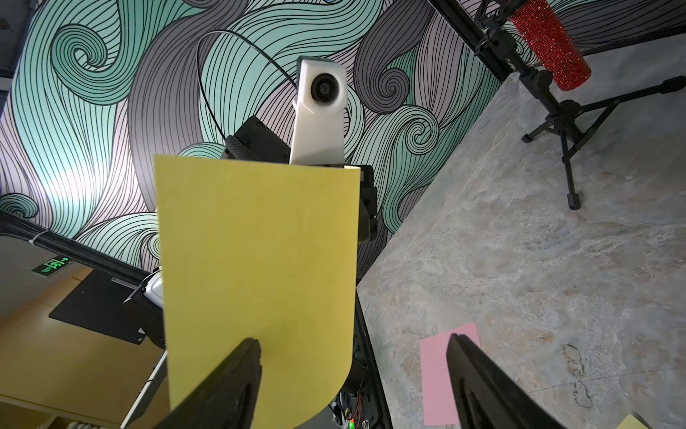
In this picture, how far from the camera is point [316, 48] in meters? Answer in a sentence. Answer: By my estimate, point [316, 48] is 0.608 metres from the camera.
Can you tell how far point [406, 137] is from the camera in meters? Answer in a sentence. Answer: Along the camera's viewing axis, point [406, 137] is 0.713 metres out.
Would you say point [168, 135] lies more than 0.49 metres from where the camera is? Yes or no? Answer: Yes
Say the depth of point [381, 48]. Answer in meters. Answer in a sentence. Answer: Seen from the camera, point [381, 48] lies at a depth of 0.630 metres.
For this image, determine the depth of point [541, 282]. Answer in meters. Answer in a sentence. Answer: The distance from the camera to point [541, 282] is 0.333 metres.
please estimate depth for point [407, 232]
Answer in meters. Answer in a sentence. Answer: The camera depth at point [407, 232] is 0.673 metres.
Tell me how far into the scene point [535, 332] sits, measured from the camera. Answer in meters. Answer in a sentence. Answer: From the viewpoint of this photo, point [535, 332] is 0.310 metres away.
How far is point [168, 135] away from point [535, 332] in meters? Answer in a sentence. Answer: The distance separating point [168, 135] and point [535, 332] is roughly 0.838 metres.
